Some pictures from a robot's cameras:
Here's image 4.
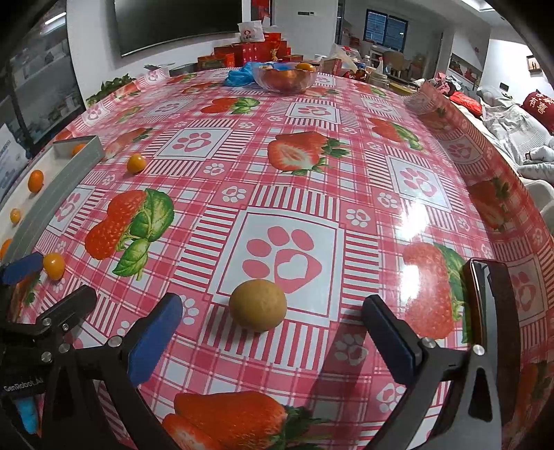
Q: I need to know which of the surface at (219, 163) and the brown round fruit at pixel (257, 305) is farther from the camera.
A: the surface at (219, 163)
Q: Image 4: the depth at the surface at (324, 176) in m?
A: 0.178 m
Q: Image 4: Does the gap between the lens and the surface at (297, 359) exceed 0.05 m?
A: yes
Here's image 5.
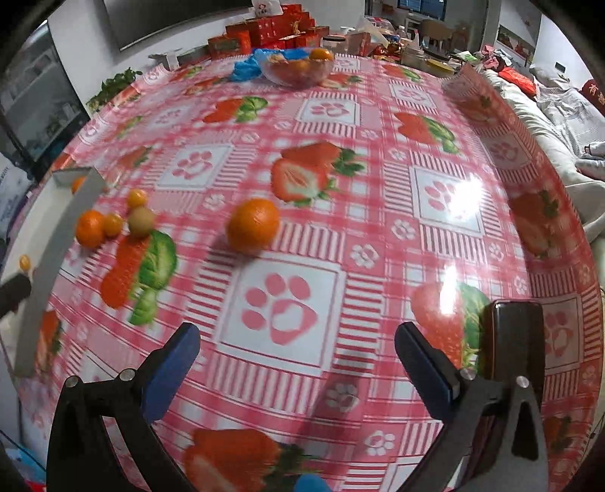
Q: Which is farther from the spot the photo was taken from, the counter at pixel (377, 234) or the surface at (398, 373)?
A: the counter at pixel (377, 234)
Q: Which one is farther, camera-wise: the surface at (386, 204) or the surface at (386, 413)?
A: the surface at (386, 204)
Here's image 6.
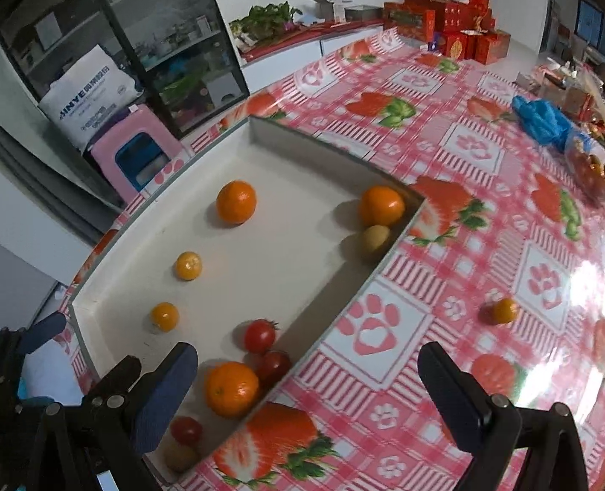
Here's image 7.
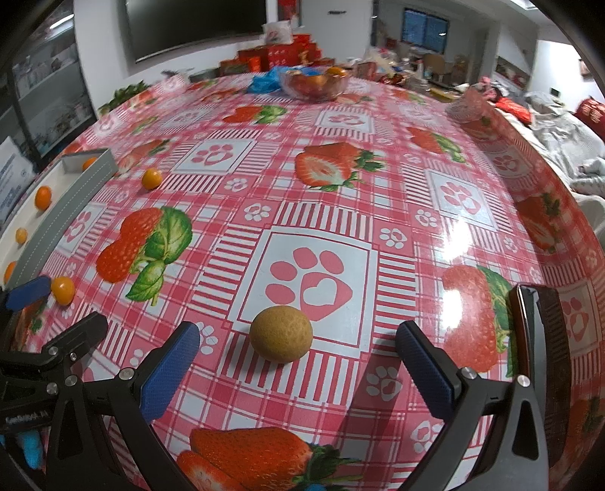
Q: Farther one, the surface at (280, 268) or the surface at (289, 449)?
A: the surface at (280, 268)
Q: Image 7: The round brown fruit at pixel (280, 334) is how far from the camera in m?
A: 0.090 m
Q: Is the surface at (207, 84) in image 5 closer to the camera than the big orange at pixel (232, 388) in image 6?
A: no
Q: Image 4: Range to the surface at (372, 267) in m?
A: 0.128 m
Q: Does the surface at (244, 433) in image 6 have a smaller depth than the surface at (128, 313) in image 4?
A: no
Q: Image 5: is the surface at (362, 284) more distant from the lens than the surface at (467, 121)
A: no
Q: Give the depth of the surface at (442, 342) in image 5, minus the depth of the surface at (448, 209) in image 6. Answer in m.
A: -0.088 m
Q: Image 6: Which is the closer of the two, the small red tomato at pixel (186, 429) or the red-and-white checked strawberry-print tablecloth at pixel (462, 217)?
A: the small red tomato
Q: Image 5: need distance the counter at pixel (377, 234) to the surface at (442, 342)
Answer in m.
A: 0.092 m
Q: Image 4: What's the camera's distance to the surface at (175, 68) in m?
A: 1.441 m
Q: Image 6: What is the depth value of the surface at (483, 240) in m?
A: 0.194 m
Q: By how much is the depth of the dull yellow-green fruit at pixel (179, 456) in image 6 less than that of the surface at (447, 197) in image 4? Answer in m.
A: 0.049 m
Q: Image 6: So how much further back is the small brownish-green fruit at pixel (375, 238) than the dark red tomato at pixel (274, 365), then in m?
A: 0.029 m
